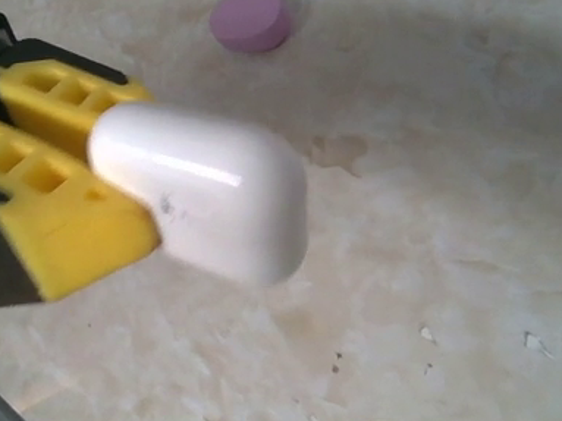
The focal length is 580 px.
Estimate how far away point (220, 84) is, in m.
0.444
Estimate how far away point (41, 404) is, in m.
0.438
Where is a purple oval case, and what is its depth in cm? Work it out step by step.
Location: (250, 21)
Opposite edges: (209, 22), (292, 22)
Size in pixels = 292 - 209 = 83 px
Physical size ≈ 6.3 cm
Depth = focal length · physical size / size in pixels = 580 · 6.3 / 83 = 44.0 cm
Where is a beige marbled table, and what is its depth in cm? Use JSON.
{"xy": [502, 110], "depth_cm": 33.3}
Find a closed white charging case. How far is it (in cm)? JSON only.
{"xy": [217, 191], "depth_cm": 12.8}
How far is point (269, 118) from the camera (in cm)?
41.3
